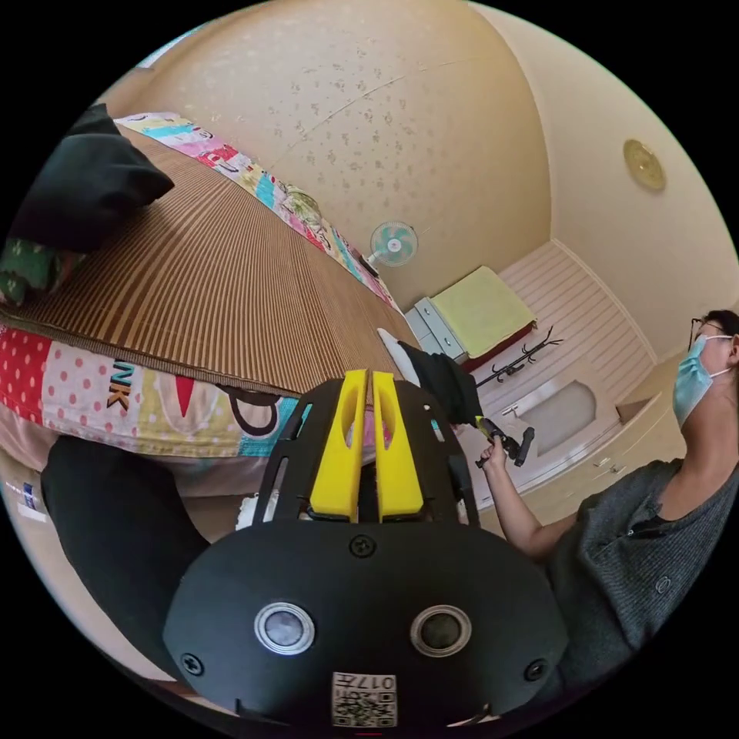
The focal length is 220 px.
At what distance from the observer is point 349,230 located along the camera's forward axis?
1669 millimetres

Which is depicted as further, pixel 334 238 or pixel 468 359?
pixel 468 359

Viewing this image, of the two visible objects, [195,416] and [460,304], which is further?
[460,304]

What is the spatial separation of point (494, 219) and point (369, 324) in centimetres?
233.3

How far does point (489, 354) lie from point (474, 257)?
124.0 centimetres

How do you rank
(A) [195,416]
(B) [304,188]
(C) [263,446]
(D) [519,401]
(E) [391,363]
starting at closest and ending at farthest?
1. (A) [195,416]
2. (C) [263,446]
3. (E) [391,363]
4. (B) [304,188]
5. (D) [519,401]

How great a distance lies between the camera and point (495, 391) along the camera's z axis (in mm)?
2436

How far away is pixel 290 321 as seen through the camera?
446 millimetres

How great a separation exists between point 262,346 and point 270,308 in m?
0.122

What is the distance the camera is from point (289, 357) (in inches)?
14.79

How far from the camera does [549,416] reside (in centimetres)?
206.8

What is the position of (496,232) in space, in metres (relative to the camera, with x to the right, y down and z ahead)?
(1.503, -1.757, 2.035)

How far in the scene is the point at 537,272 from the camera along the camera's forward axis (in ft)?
7.653

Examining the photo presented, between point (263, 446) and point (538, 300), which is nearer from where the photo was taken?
point (263, 446)

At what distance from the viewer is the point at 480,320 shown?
2350mm

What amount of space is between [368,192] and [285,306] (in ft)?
5.469

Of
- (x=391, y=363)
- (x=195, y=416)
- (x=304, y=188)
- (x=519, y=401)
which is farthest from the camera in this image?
(x=519, y=401)

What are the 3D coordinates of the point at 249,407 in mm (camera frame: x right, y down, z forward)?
(-161, 39, 258)

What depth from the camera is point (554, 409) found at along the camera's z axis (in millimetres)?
2045

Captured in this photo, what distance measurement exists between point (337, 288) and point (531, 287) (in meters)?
2.913

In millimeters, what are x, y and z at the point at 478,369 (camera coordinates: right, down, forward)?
(1343, -101, 2563)

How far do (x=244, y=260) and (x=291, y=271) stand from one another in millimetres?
191

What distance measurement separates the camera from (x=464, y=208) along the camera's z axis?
1716mm
